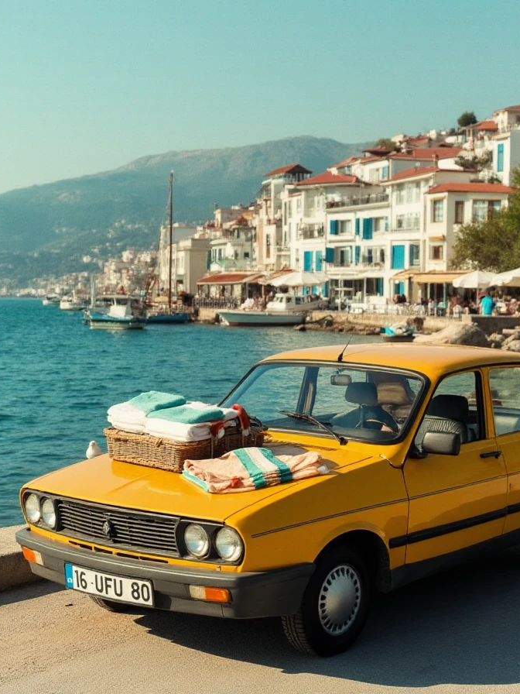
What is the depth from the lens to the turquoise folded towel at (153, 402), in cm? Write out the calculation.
Opposite edges: (128, 402), (186, 399)
Real size parallel to the image plane ≈ 34.6 cm
Size in pixels = √((186 − 128)² + (402 − 399)²) = 58 px
Focal length ≈ 950 px
Depth = focal length × real size ÷ size in pixels = 950 × 34.6 ÷ 58 = 566.7 cm
